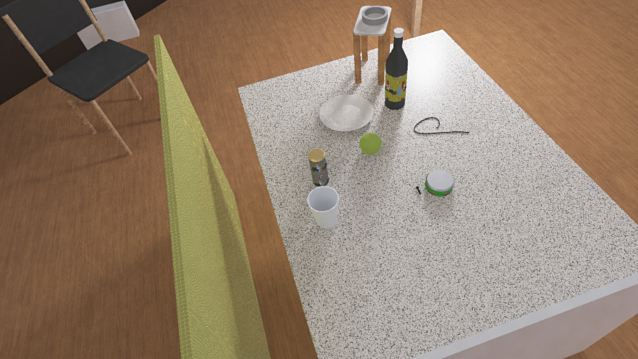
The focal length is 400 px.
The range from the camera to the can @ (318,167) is 1.20 m.
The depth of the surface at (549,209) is 1.14 m.
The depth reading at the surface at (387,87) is 1.41 m.
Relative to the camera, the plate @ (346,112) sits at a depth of 1.48 m.
